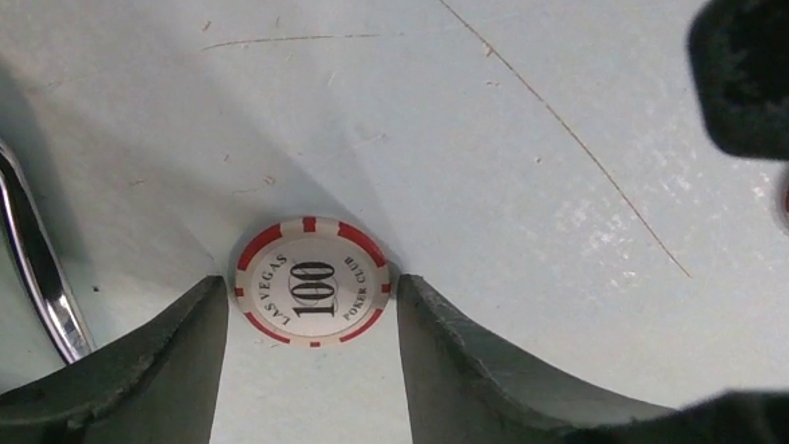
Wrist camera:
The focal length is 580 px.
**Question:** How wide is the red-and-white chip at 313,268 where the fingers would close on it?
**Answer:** 40 millimetres

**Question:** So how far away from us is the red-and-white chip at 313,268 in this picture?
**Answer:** Around 145 millimetres.

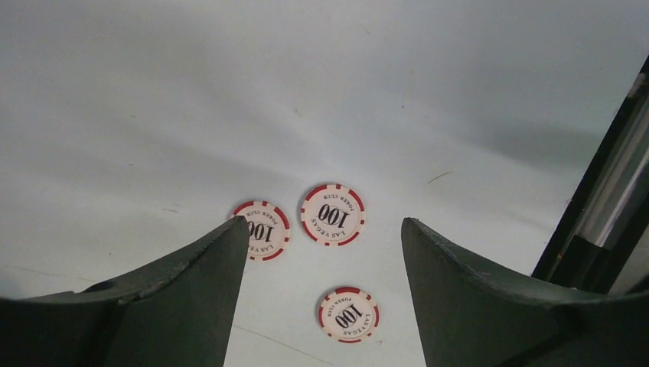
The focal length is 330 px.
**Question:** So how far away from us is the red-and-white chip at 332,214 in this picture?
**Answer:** Around 208 millimetres.

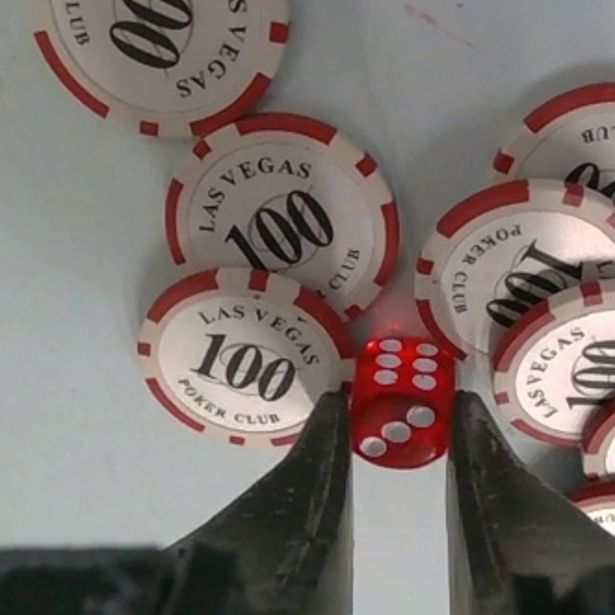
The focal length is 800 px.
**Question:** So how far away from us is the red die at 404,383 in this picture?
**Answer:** Around 138 millimetres.

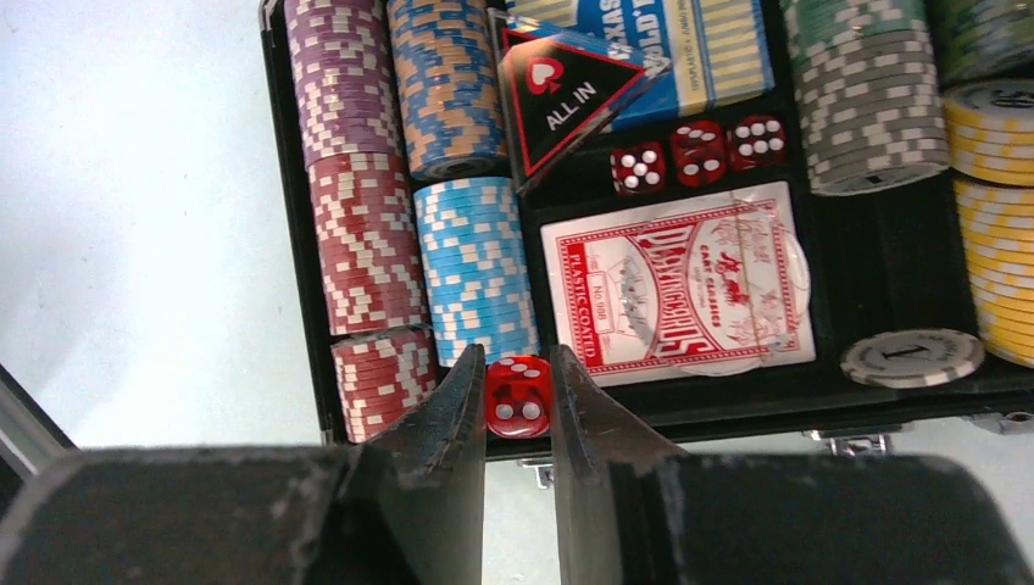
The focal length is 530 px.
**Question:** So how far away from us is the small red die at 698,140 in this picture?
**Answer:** Around 189 millimetres.

